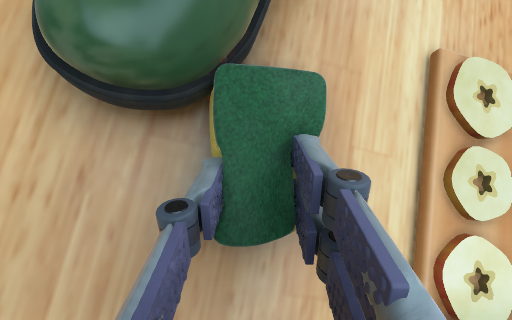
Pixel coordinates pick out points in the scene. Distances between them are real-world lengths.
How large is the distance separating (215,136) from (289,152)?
40 millimetres

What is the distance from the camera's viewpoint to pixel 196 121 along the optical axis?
0.526ft

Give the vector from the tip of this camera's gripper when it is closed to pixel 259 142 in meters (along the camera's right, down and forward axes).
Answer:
(0.000, -0.023, 0.005)

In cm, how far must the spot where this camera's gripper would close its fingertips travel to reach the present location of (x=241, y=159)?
1.7

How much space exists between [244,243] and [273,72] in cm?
9.1

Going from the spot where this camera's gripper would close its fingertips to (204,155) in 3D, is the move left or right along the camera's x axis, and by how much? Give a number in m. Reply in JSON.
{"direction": "left", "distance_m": 0.034}

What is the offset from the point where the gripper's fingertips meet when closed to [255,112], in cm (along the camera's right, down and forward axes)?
(-0.2, -3.9, 0.6)

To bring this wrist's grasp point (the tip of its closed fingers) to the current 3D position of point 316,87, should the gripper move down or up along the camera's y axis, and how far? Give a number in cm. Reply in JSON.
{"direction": "up", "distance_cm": 5.5}

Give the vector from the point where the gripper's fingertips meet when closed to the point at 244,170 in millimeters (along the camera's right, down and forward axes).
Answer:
(-8, -9, -1)

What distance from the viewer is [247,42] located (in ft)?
0.50

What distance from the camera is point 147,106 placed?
0.444 ft

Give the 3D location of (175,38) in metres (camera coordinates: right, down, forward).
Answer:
(-0.036, -0.055, 0.116)

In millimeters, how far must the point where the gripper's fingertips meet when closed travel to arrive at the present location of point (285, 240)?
52

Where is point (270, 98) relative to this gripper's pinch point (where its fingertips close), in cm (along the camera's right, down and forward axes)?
(0.6, -4.7, 0.9)

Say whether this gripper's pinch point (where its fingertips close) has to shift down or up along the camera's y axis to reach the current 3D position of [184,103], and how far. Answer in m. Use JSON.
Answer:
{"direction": "up", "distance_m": 0.045}

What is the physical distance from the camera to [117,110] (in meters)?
0.15

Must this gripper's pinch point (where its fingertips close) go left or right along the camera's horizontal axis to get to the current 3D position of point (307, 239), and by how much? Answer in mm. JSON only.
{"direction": "right", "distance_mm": 19}

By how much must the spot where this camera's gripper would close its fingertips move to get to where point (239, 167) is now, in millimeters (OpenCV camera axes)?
(-10, -10, -1)

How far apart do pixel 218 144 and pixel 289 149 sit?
0.04 m

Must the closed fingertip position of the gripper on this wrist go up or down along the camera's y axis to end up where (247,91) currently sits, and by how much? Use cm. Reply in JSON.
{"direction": "up", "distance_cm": 5.0}
